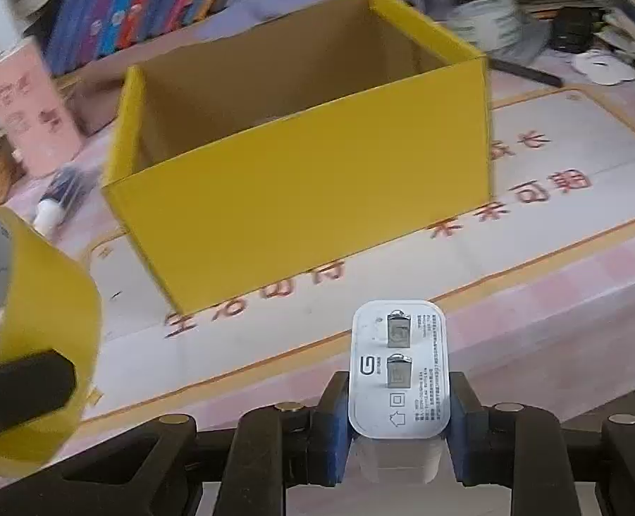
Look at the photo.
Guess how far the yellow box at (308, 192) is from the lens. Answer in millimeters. approx. 325mm
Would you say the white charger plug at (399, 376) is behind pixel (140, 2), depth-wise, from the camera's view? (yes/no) no
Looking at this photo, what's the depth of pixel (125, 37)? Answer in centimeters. approx. 77.2cm
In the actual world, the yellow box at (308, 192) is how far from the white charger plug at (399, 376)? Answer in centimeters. approx. 21.1cm
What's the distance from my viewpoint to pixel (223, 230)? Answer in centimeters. approx. 32.6cm
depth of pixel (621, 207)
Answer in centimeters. approx. 33.8cm
